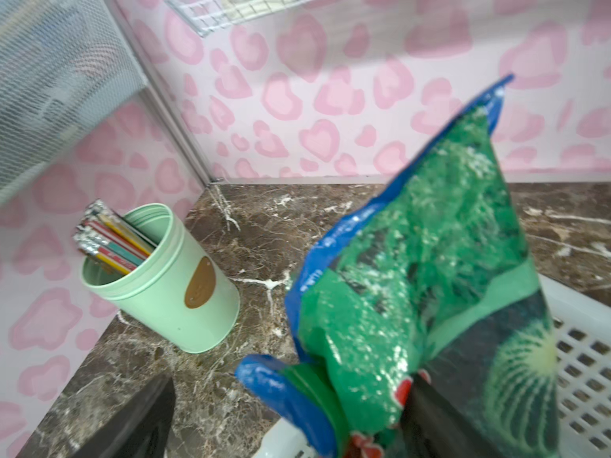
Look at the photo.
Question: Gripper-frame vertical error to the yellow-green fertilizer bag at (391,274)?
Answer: 0.041 m up

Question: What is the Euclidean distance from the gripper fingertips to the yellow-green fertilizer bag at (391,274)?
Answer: Approximately 0.054 m

